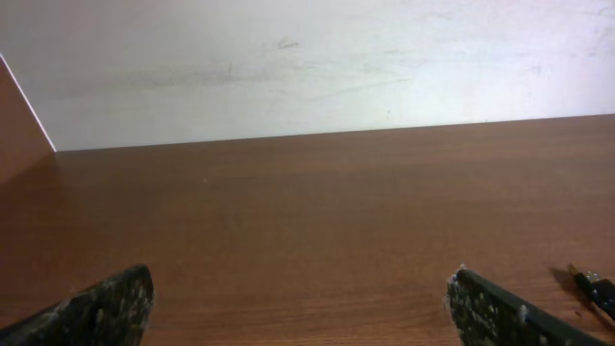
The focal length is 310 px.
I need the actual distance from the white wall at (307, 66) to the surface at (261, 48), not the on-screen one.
88 millimetres
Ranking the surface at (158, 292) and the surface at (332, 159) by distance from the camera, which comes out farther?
the surface at (332, 159)
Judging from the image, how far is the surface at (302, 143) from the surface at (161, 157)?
268 millimetres
